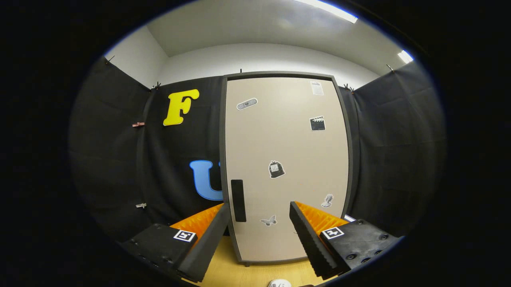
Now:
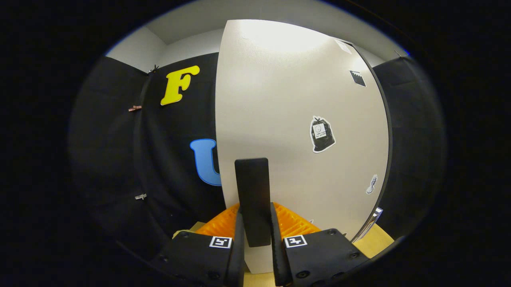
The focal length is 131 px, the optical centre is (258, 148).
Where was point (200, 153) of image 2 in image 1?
[199, 172]
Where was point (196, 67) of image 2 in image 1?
[196, 91]
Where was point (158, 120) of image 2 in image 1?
[160, 138]
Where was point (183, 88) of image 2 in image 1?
[184, 112]
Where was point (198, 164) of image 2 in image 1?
[196, 182]
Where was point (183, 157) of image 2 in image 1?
[183, 174]
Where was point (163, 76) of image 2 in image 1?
[165, 95]
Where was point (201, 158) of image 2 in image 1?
[199, 177]
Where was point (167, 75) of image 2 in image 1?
[169, 96]
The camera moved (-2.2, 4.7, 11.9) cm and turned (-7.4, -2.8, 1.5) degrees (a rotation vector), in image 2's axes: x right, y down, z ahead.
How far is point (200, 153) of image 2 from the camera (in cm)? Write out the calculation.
Same point in image 1: (199, 172)
Lens distortion: too large to triangulate
Estimated depth ≈ 63.2 cm
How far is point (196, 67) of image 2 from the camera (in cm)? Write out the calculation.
Same point in image 1: (196, 91)
Lens distortion: too large to triangulate
Estimated depth ≈ 60.1 cm
